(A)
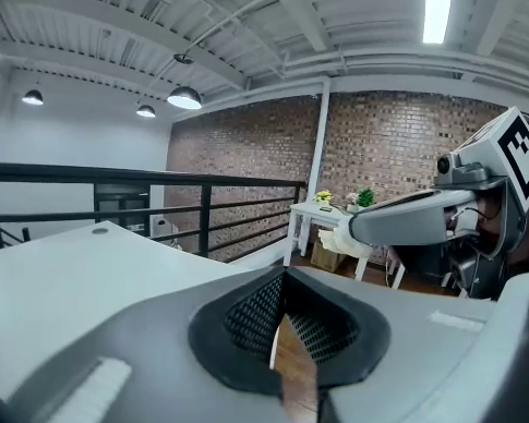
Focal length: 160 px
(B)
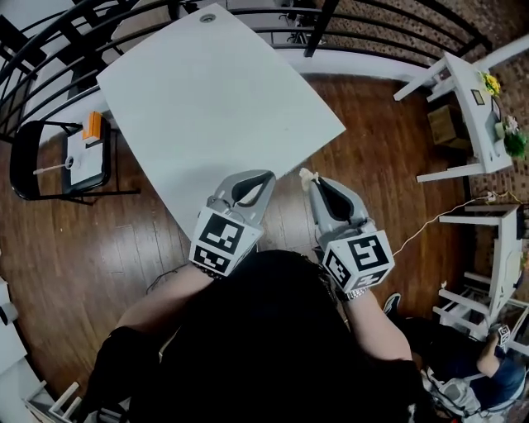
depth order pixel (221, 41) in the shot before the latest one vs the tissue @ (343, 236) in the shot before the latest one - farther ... pixel (221, 41) in the shot before the latest one
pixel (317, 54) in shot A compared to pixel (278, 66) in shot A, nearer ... pixel (317, 54) in shot A
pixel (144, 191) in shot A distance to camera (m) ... 4.69
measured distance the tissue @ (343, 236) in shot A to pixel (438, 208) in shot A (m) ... 0.08
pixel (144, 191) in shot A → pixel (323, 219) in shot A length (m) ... 5.42
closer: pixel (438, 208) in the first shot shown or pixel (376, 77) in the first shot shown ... pixel (438, 208) in the first shot shown
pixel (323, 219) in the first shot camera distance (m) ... 1.45
